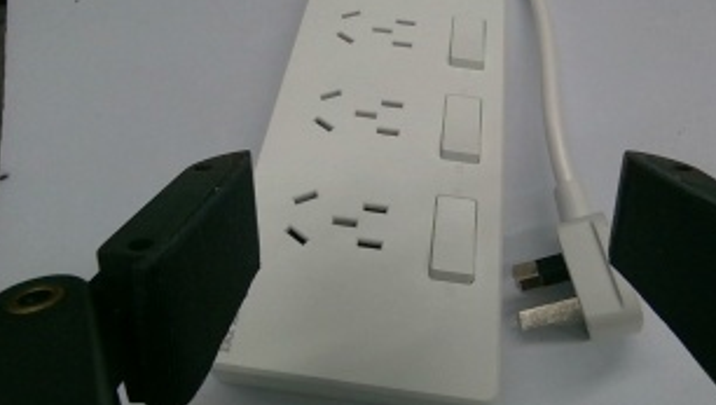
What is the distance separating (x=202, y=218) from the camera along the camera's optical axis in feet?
0.270

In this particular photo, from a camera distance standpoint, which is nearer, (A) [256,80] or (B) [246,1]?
(A) [256,80]

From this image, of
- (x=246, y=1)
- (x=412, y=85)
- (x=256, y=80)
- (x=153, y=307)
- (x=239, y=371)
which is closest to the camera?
(x=153, y=307)

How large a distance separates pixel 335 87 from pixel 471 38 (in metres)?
0.060

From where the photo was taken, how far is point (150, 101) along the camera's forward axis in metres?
0.220

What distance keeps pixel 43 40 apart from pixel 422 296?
206 millimetres

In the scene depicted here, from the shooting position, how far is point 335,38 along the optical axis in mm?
204

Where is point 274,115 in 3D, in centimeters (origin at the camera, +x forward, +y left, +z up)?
(18.7, 3.0, 3.2)

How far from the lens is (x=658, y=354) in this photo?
16.7 centimetres

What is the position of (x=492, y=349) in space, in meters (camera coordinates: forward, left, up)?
(0.146, -0.039, -0.043)

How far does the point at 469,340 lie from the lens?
0.483 feet

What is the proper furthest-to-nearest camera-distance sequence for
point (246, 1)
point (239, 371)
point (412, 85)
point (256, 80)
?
point (246, 1) > point (256, 80) > point (412, 85) > point (239, 371)

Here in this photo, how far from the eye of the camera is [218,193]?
0.088 metres

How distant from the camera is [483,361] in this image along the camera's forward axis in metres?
0.144

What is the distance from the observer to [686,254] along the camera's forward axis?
0.267 ft

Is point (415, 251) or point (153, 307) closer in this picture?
point (153, 307)

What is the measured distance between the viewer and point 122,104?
0.719 ft

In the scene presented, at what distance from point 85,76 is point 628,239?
0.223 m

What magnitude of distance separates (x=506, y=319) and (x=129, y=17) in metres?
0.214

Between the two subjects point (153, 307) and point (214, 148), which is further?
point (214, 148)

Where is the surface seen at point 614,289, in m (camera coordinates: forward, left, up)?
(0.144, -0.075, -0.025)

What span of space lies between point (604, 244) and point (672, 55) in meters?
0.139

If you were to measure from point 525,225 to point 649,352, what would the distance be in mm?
60
